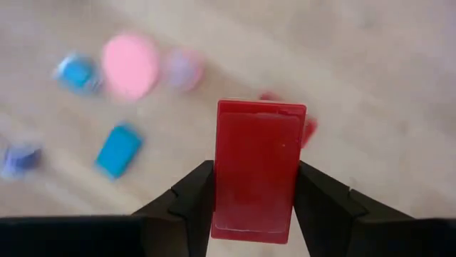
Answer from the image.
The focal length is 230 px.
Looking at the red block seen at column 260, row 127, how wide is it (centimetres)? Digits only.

3.3

